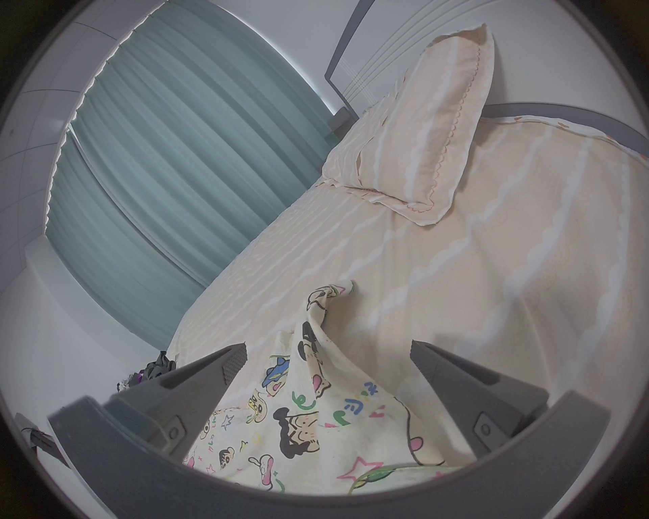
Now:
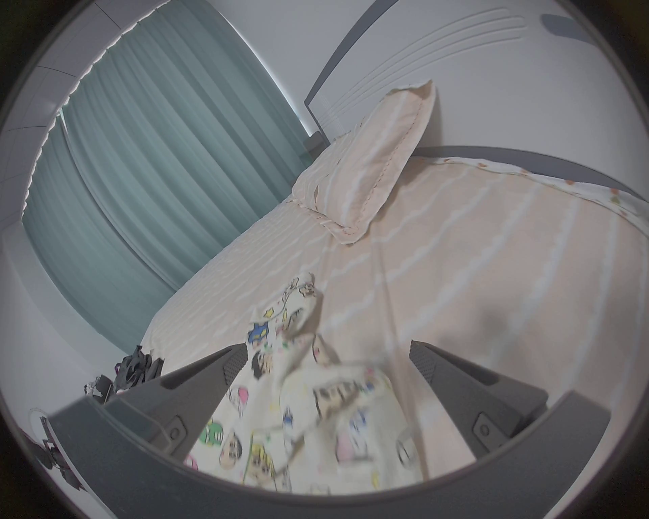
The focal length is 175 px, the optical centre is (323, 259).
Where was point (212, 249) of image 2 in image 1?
[240, 244]
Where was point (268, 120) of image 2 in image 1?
[286, 103]
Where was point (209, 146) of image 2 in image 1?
[226, 136]
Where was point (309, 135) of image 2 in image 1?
[333, 113]
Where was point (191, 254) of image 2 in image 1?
[219, 251]
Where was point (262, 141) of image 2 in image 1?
[282, 125]
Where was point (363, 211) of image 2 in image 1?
[437, 178]
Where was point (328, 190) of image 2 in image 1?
[379, 154]
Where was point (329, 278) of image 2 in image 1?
[409, 283]
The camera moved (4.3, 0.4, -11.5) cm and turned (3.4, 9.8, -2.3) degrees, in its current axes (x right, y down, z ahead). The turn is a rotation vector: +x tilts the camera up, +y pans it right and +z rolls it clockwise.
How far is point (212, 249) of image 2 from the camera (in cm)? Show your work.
Same point in image 1: (240, 244)
Lens distortion: too large to triangulate
Estimated depth ≈ 132.8 cm
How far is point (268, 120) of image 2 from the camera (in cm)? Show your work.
Same point in image 1: (286, 103)
Lens distortion: too large to triangulate
Estimated depth ≈ 110.1 cm
